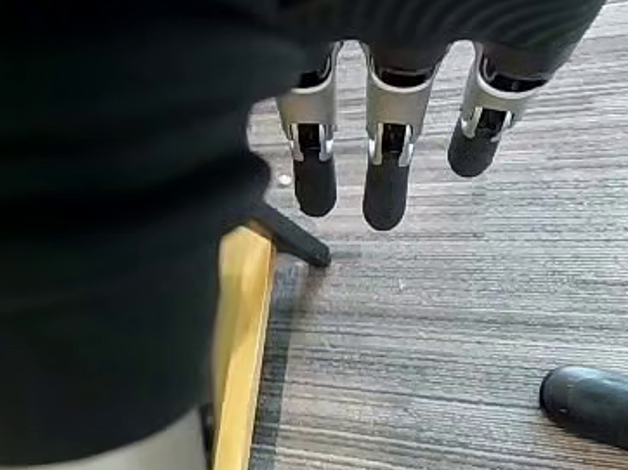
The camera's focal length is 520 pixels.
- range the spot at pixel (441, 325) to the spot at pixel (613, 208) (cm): 21.6
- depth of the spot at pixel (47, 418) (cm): 5.4
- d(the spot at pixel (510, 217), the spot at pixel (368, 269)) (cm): 17.1
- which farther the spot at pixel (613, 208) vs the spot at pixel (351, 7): spot at pixel (613, 208)
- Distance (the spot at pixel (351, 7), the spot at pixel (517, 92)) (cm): 7.0
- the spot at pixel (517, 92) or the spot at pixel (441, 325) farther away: spot at pixel (441, 325)
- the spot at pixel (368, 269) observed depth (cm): 61.4
